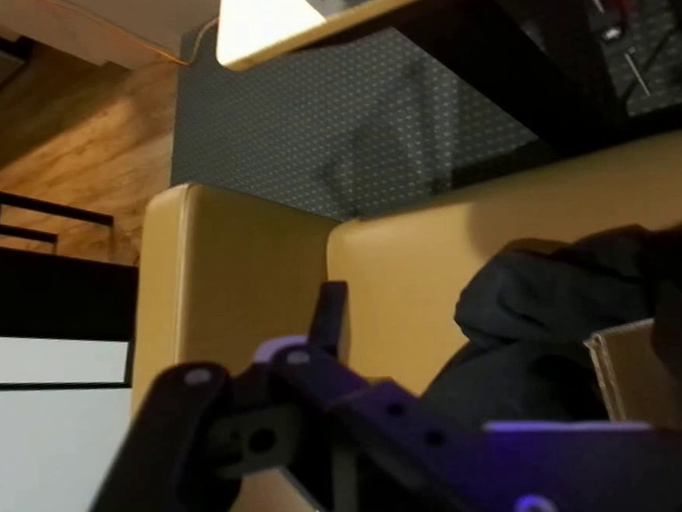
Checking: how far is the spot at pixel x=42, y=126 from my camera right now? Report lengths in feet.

Roughly 10.2 feet.

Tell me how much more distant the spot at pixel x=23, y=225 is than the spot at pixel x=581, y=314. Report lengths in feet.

Roughly 8.2 feet.

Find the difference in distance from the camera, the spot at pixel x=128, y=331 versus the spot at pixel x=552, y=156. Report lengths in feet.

Roughly 2.8 feet.

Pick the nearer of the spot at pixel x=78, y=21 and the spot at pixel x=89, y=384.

The spot at pixel x=89, y=384.

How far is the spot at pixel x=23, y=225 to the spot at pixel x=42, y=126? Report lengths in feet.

Roughly 1.8 feet.

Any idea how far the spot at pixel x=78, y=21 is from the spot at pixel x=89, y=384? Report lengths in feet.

Roughly 4.4 feet.

